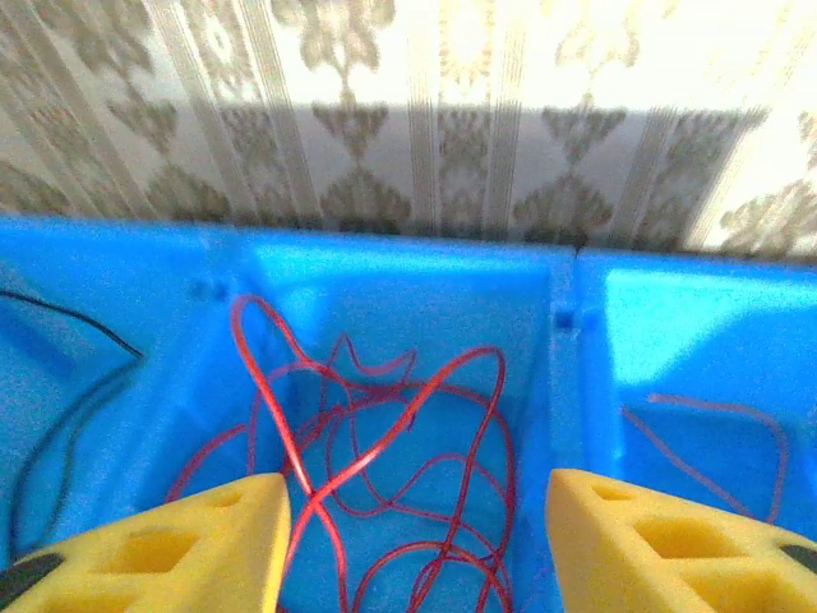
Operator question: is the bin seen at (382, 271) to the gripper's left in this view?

yes

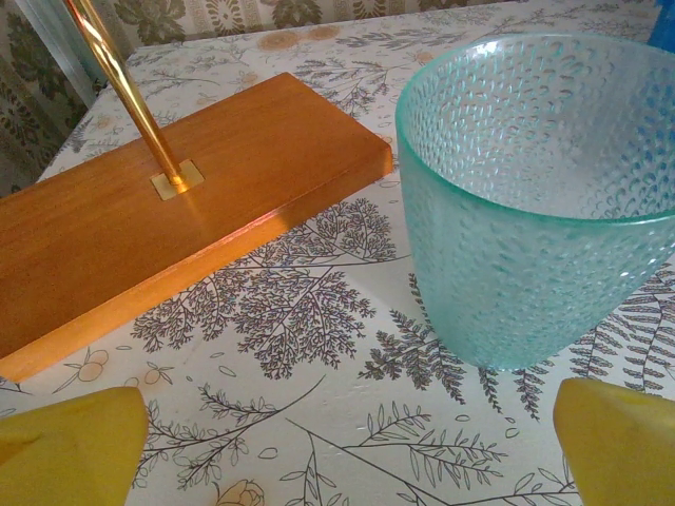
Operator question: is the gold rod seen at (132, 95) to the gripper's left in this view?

yes

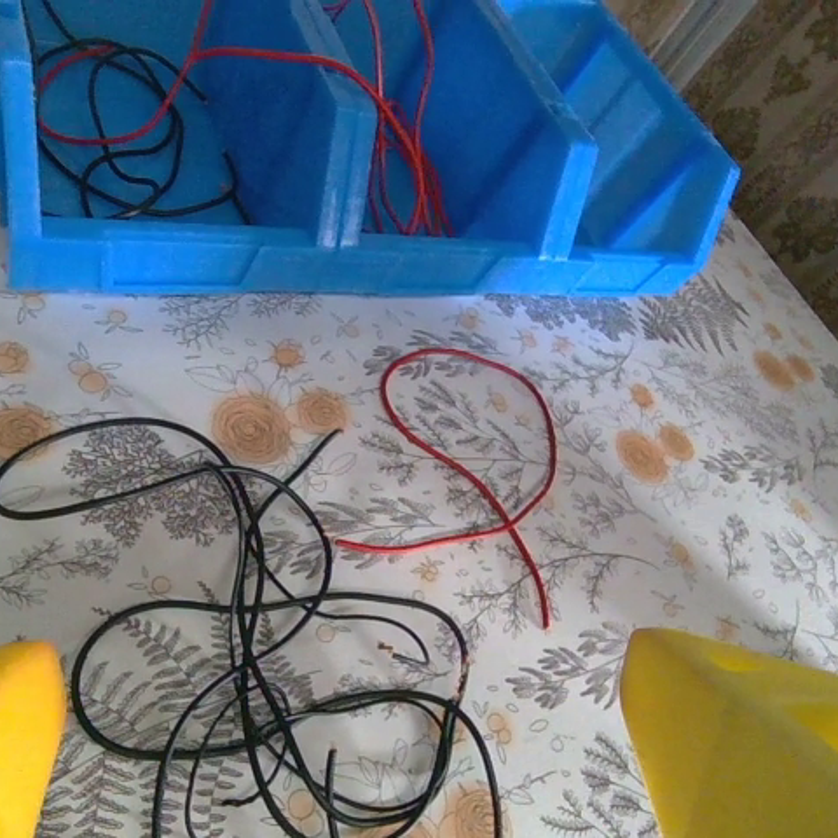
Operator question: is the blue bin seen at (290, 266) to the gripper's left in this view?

yes

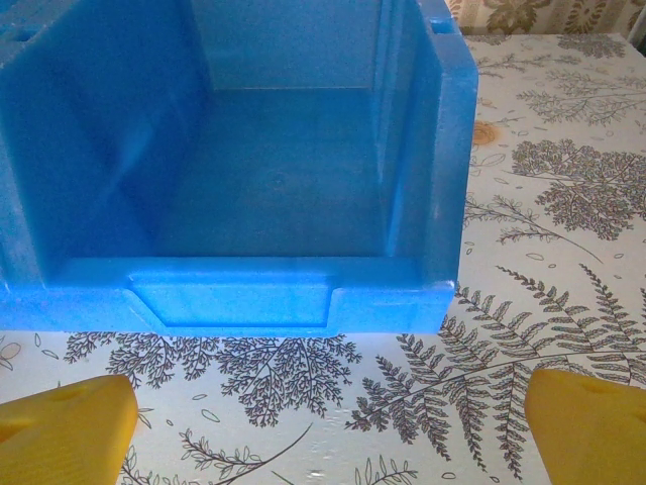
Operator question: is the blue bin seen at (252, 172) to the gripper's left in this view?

yes

